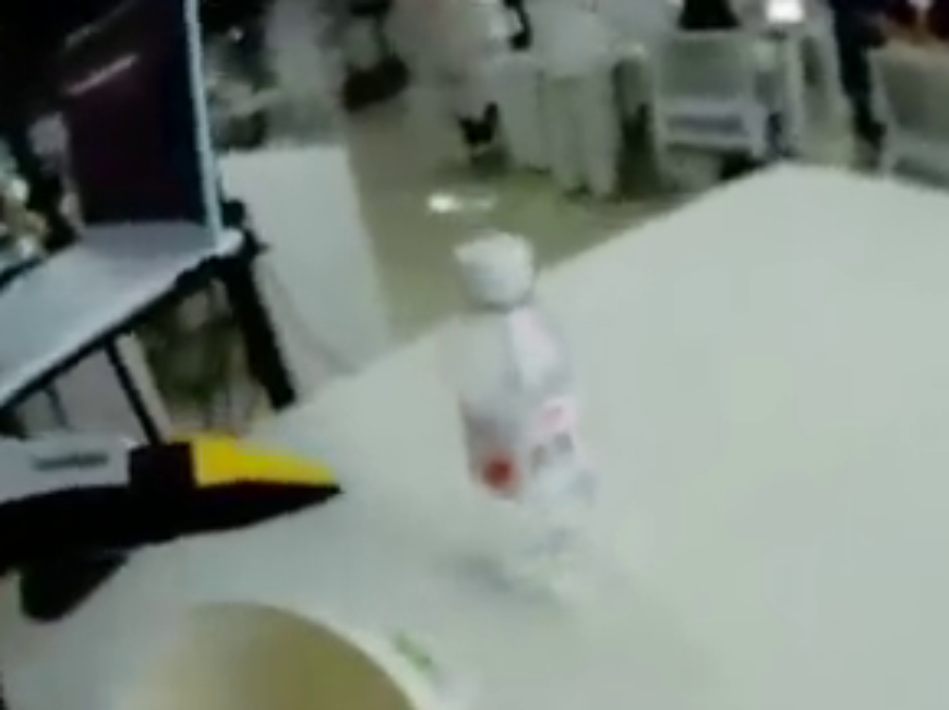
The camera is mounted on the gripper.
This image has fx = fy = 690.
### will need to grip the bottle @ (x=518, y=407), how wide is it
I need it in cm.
5.2 cm.

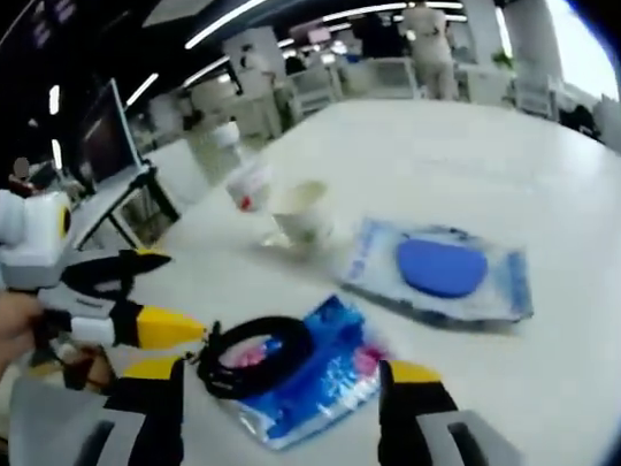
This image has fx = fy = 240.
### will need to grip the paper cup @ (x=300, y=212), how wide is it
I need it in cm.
5.5 cm.

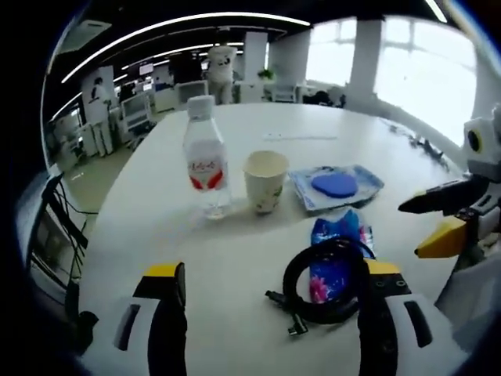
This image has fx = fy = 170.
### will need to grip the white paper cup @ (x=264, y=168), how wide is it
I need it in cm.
5.4 cm.

